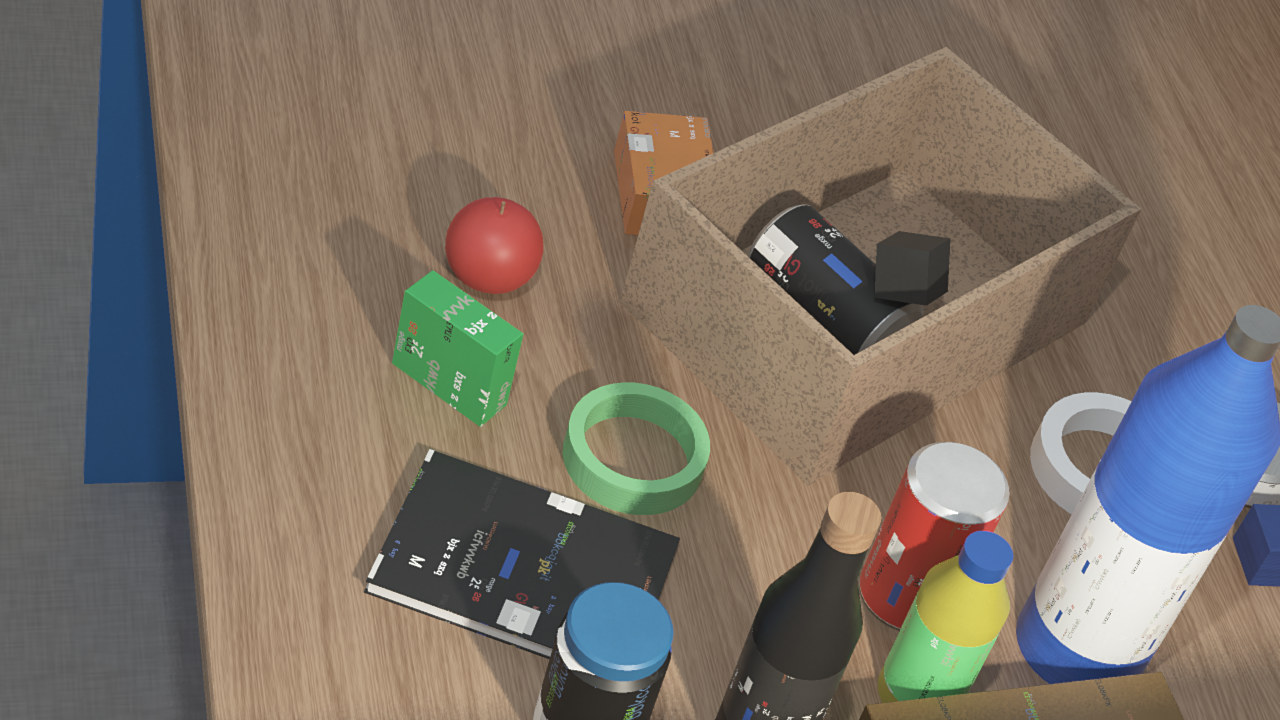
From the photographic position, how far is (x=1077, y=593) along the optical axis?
4.808ft

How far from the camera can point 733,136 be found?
183.0 cm

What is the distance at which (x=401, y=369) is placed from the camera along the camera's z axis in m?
1.594

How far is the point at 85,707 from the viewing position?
8.037 feet

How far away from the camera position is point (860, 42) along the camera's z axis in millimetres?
1944

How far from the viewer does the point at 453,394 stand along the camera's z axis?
157.3 centimetres

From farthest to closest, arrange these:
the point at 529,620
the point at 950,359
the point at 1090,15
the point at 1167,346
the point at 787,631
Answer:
the point at 1090,15 > the point at 1167,346 > the point at 950,359 > the point at 529,620 > the point at 787,631

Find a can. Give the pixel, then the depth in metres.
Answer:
(829, 278), 1.650 metres

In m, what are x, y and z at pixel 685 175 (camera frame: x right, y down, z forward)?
(0.031, -0.127, 1.606)

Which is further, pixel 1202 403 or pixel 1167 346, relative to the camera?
pixel 1167 346

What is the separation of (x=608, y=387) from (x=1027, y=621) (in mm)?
320

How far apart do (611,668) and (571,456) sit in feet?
0.833

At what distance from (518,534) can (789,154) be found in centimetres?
36.9

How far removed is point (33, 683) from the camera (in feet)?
8.061

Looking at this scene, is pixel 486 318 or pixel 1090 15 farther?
pixel 1090 15

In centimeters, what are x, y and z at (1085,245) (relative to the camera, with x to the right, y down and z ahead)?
(31.4, -8.1, 165.1)

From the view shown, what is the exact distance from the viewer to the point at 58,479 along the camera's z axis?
2643 millimetres

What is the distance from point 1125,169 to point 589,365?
52.9 cm

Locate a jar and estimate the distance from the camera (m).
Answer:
(607,656), 1.328 m
